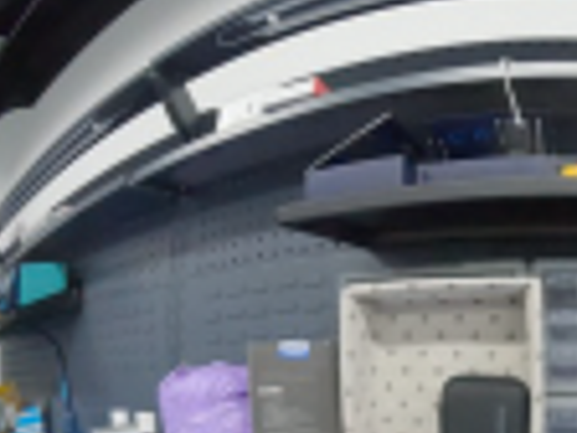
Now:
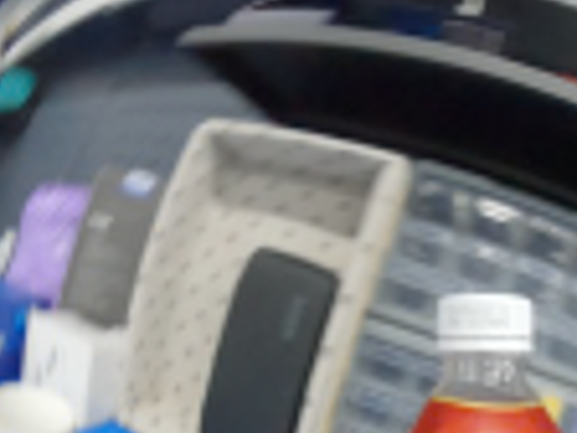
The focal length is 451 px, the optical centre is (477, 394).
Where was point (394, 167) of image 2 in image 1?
[534, 286]
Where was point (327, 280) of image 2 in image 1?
[518, 388]
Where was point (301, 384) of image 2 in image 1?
out of view
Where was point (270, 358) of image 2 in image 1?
out of view
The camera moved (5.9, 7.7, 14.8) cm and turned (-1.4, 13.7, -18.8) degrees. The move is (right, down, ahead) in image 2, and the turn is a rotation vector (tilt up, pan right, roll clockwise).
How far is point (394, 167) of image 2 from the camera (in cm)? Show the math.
In image 1: (534, 286)
Lens distortion: too large to triangulate
Depth: about 36.5 cm
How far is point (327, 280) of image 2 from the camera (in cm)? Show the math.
In image 1: (518, 388)
Lens distortion: too large to triangulate
Depth: about 38.0 cm
